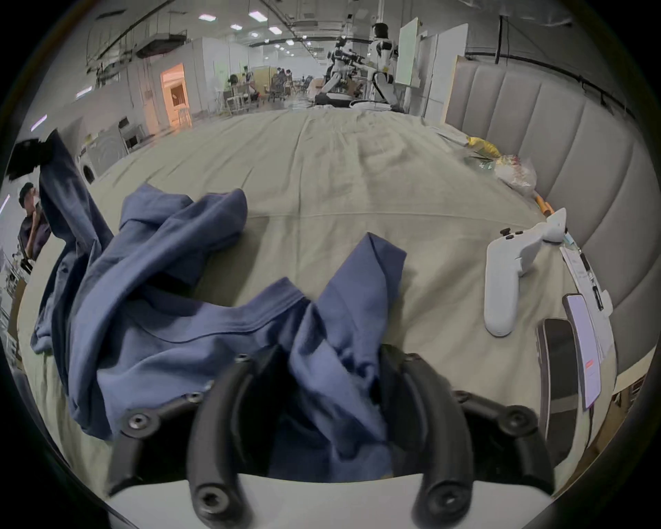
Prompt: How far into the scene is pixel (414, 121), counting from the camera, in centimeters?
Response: About 54.8 centimeters.

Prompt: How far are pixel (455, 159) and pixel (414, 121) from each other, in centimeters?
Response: About 38.3 centimeters.

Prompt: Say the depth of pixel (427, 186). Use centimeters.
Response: About 23.5 centimeters.

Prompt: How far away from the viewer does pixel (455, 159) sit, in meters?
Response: About 0.317 meters.

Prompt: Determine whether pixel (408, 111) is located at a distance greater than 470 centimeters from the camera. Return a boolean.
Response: False

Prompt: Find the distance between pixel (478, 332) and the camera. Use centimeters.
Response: About 11.7 centimeters.

